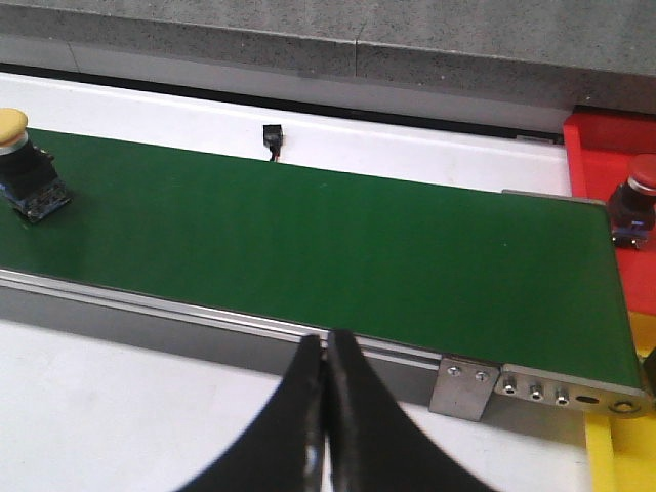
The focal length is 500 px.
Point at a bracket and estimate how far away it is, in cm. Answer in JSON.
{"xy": [461, 386], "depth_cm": 30.7}
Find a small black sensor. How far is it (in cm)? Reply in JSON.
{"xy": [273, 137], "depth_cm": 53.5}
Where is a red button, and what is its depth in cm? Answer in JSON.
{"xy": [633, 198], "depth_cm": 40.3}
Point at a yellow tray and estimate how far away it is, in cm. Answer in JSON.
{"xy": [615, 461], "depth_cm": 31.5}
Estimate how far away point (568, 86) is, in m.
0.48
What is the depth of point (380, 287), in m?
0.33
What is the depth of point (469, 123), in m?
0.55
